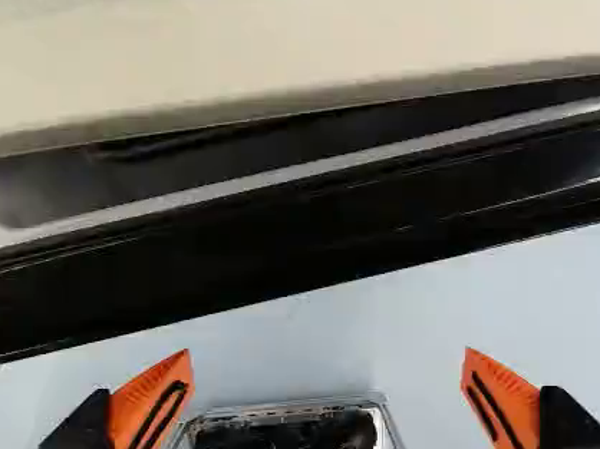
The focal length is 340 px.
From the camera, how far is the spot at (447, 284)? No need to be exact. About 92 cm.
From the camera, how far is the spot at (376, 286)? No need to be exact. About 93 cm.
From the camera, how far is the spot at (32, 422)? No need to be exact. About 93 cm.
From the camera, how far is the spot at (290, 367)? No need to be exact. About 93 cm.
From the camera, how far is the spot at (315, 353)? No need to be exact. About 93 cm.
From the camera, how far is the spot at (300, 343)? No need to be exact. About 92 cm.
